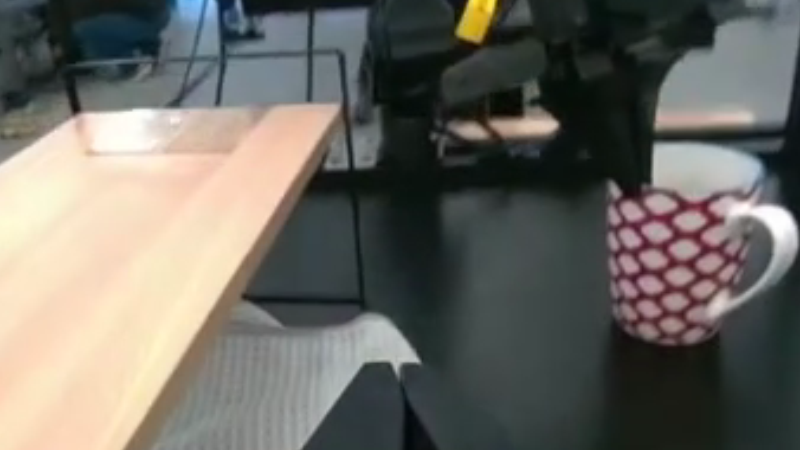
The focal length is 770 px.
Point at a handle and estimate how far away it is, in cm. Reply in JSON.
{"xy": [772, 216], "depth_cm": 40.6}
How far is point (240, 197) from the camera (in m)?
0.38
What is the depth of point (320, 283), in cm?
58.4
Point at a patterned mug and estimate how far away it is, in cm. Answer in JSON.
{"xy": [678, 226], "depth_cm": 42.8}
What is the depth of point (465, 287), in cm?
55.4
